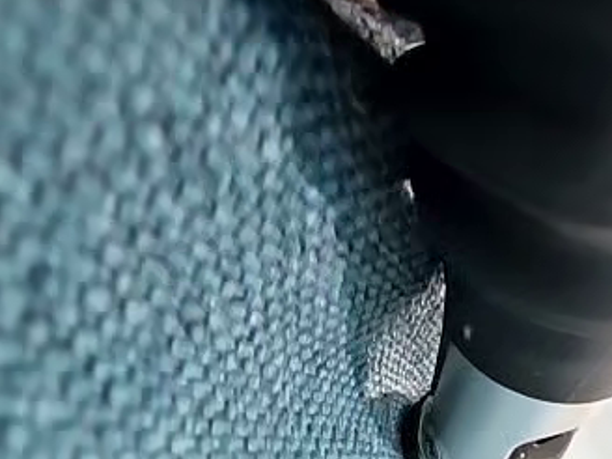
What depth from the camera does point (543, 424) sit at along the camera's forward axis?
8.2cm

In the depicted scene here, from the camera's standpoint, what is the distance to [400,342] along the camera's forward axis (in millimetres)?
84

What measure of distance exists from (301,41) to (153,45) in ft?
0.060

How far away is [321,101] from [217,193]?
0.057ft

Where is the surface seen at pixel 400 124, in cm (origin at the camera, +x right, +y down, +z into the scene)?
(1.2, -1.3, 8.1)

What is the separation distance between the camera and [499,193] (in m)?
0.067

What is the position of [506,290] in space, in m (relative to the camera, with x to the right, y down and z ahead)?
(0.025, 0.008, 0.073)

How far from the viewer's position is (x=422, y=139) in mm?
69

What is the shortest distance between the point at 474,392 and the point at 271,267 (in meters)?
0.039

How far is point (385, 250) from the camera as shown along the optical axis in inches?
3.12

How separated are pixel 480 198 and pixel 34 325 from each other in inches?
1.99

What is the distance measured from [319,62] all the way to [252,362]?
0.114ft

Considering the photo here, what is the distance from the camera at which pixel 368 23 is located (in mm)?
88

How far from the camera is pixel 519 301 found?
73 mm

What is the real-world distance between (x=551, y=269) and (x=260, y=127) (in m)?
0.037

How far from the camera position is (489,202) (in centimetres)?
7.0

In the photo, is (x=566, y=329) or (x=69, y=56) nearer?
(x=69, y=56)

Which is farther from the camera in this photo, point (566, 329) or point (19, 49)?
point (566, 329)

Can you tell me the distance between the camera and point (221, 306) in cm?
6.2

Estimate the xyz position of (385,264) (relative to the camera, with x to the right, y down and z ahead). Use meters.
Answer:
(0.011, 0.005, 0.079)
